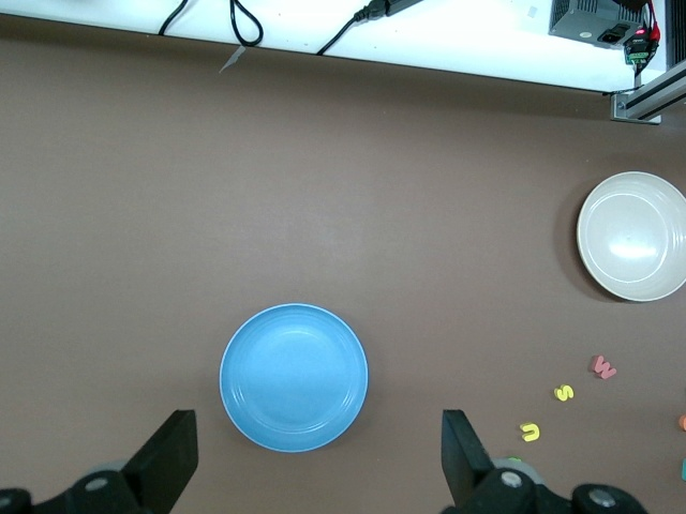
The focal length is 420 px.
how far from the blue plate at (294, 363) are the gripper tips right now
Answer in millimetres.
The blue plate is 422 mm away.

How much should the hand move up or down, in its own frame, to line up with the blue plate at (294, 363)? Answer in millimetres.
Go 114 mm down.

